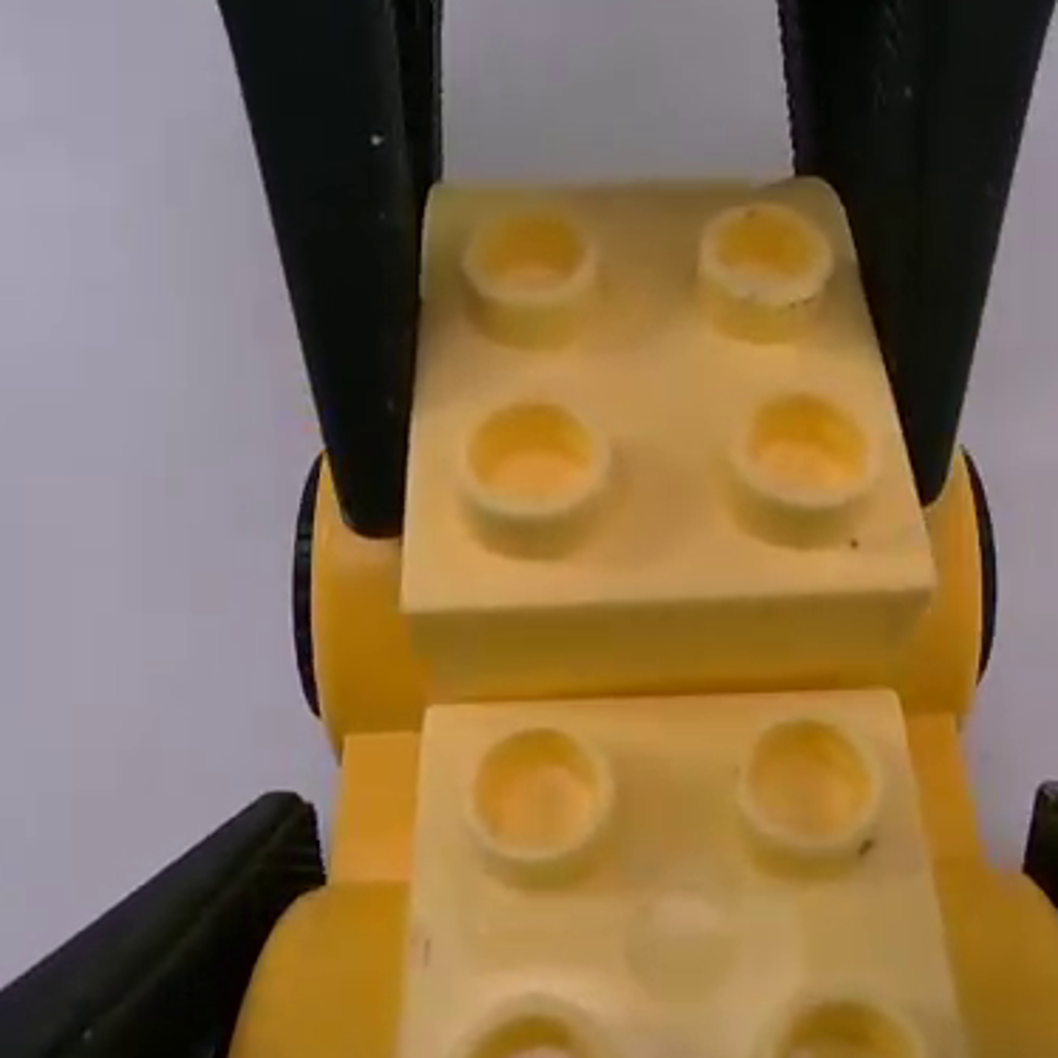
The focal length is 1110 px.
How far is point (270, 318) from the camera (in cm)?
14.8
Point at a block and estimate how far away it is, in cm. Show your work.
Pixel: (674, 912)
Edge pixels: (411, 900), (937, 900)
Size in pixels = 937 - 411 = 526 px
Actual size ≈ 3.2 cm
Distance = focal length · actual size / size in pixels = 1110 · 3.2 / 526 = 6.8 cm
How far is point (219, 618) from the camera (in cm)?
12.2
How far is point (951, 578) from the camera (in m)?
0.091
